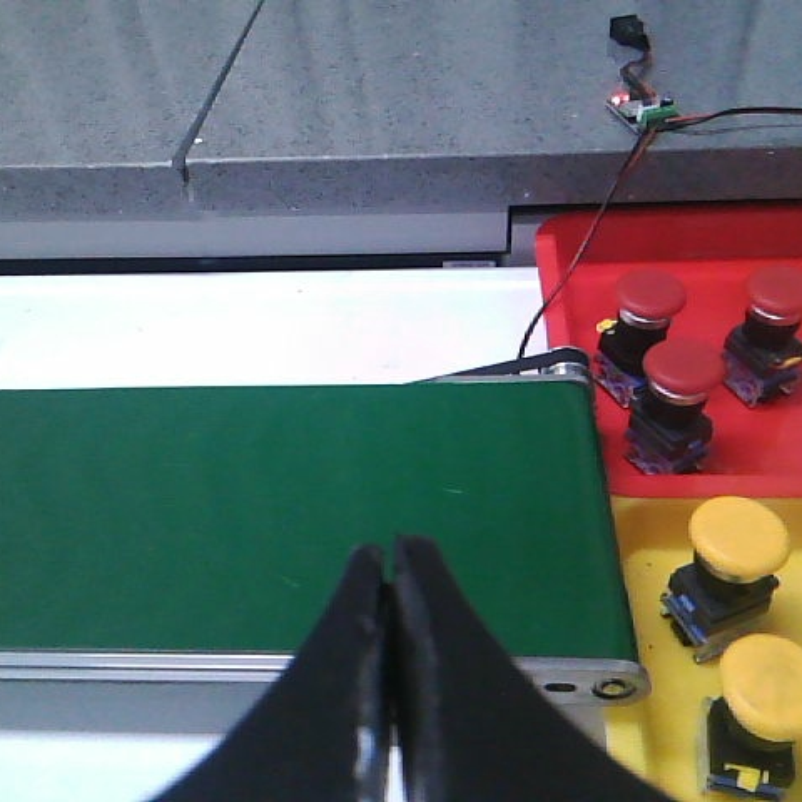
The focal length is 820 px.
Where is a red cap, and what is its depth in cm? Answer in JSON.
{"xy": [650, 293], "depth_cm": 44.0}
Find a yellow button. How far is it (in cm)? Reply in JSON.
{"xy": [777, 689], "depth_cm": 28.4}
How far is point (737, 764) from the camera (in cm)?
30.5
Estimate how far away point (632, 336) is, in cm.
45.2
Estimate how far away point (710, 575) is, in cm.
33.7
